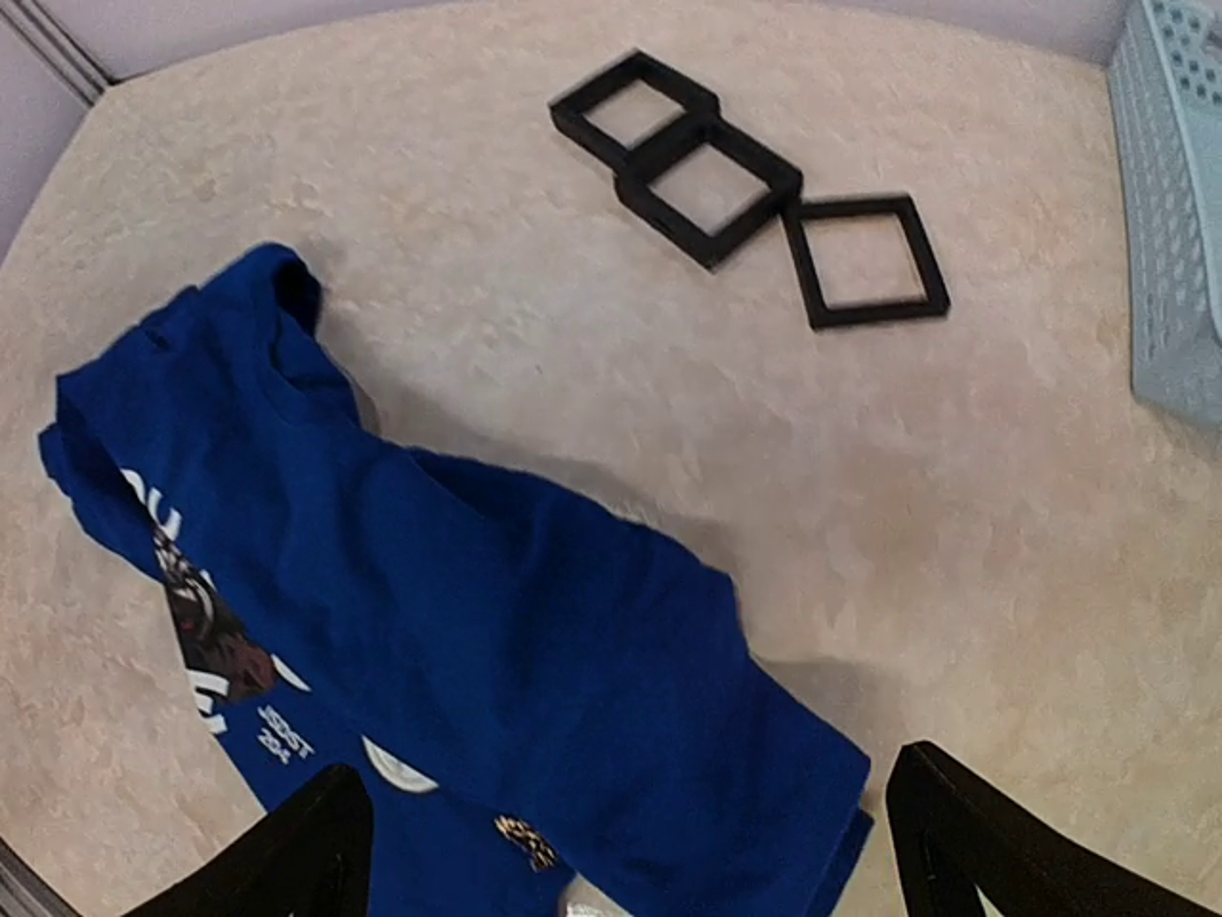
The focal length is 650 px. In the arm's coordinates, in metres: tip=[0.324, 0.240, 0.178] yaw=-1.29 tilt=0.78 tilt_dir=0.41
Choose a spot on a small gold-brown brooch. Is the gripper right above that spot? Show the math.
Small gold-brown brooch: pixel (524, 843)
Going straight down, the gripper lands at: (667, 735)
Gap right in the image ~ -0.055 m
Gap up in the image ~ -0.043 m
Image right, in the arm's axes = (cos(yaw), sin(yaw)) = (cos(-1.29), sin(-1.29)) = (0.277, -0.961)
Image up, in the arm's axes = (-sin(yaw), cos(yaw)) = (0.961, 0.277)
Move = gap right * image right + gap up * image up = -0.055 * (0.277, -0.961) + (-0.043) * (0.961, 0.277) = (-0.057, 0.041) m
Goal = tip + move = (0.324, 0.240) + (-0.057, 0.041) = (0.267, 0.281) m
Length of the move = sqrt((-0.057)**2 + 0.041**2) = 0.070 m
Lined up (within 0.02 m)? 0.070 >= 0.02, so no
